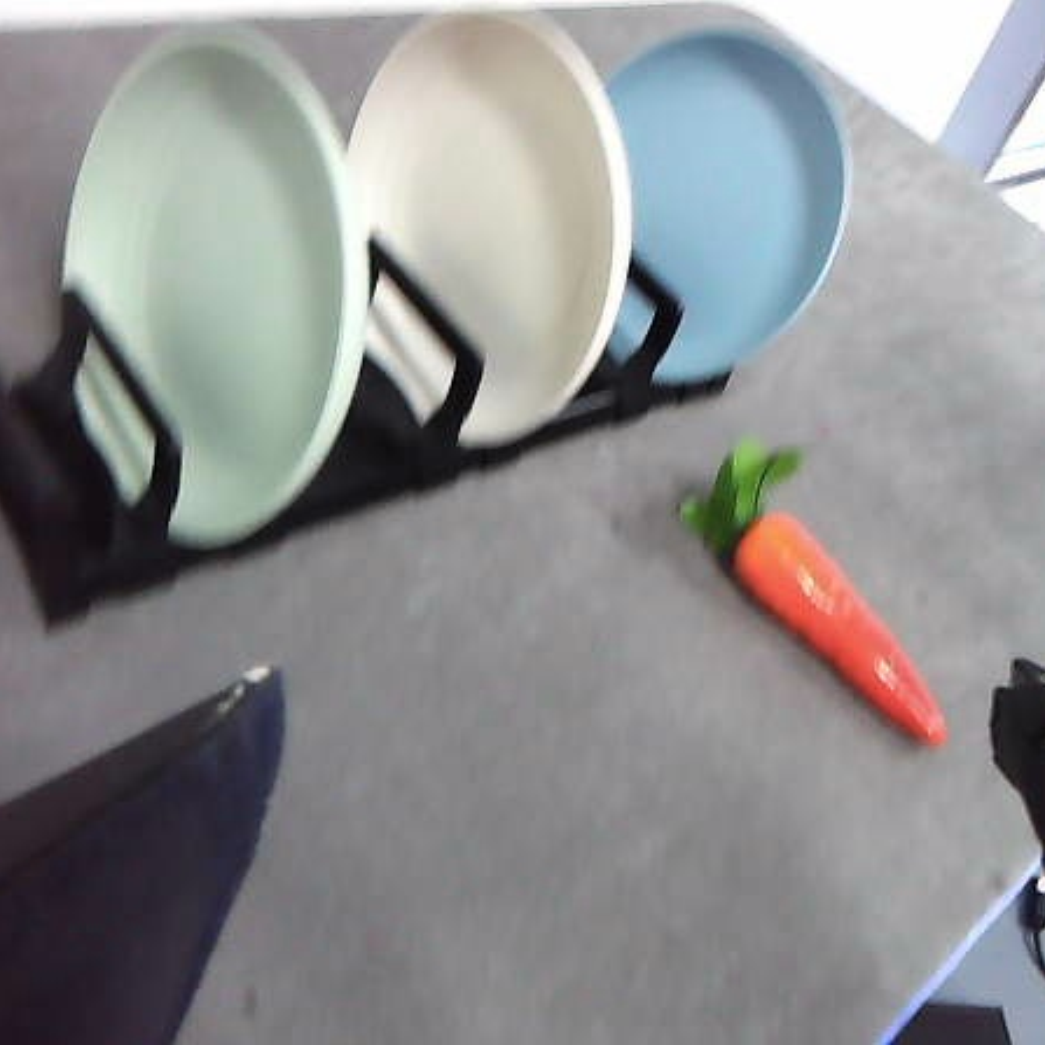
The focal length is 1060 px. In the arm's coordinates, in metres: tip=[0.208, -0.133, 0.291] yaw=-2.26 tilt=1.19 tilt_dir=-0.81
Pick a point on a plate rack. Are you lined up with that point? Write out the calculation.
Plate rack: pixel (54, 531)
Going straight down, the gripper lands: below the image
Gap right in the image ≈ -0.161 m
Gap up in the image ≈ 0.204 m
Image right, in the arm's axes = (cos(yaw), sin(yaw)) = (cos(-2.26), sin(-2.26)) = (-0.636, -0.772)
Image up, in the arm's axes = (-sin(yaw), cos(yaw)) = (0.772, -0.636)
Move = gap right × image right + gap up × image up = -0.161 × (-0.636, -0.772) + 0.204 × (0.772, -0.636) = (0.260, -0.005) m
New position = tip + move = (0.208, -0.133) + (0.260, -0.005) = (0.468, -0.138) m
Distance to move = √(0.260² + (-0.005)²) = 0.260 m
Lined up (within 0.02 m)? 0.260 ≥ 0.02, so no
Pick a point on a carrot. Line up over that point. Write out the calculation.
Carrot: pixel (831, 599)
Going straight down, the gripper lands: below the image
Gap right in the image ≈ 0.176 m
Gap up in the image ≈ 0.274 m
Image right, in the arm's axes = (cos(yaw), sin(yaw)) = (cos(-2.26), sin(-2.26)) = (-0.636, -0.772)
Image up, in the arm's axes = (-sin(yaw), cos(yaw)) = (0.772, -0.636)
Move = gap right × image right + gap up × image up = 0.176 × (-0.636, -0.772) + 0.274 × (0.772, -0.636) = (0.100, -0.310) m
New position = tip + move = (0.208, -0.133) + (0.100, -0.310) = (0.308, -0.443) m
Distance to move = √(0.100² + (-0.310)²) = 0.326 m
Lined up before the move (within 0.02 m)? 0.326 ≥ 0.02, so no
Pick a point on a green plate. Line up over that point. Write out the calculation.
Green plate: pixel (213, 277)
Going straight down, the gripper lands: below the image
Gap right in the image ≈ -0.139 m
Gap up in the image ≈ 0.323 m
Image right, in the arm's axes = (cos(yaw), sin(yaw)) = (cos(-2.26), sin(-2.26)) = (-0.636, -0.772)
Image up, in the arm's axes = (-sin(yaw), cos(yaw)) = (0.772, -0.636)
Move = gap right × image right + gap up × image up = -0.139 × (-0.636, -0.772) + 0.323 × (0.772, -0.636) = (0.338, -0.098) m
New position = tip + move = (0.208, -0.133) + (0.338, -0.098) = (0.546, -0.231) m
Distance to move = √(0.338² + (-0.098)²) = 0.352 m
Lined up before the move (within 0.02 m)? 0.352 ≥ 0.02, so no
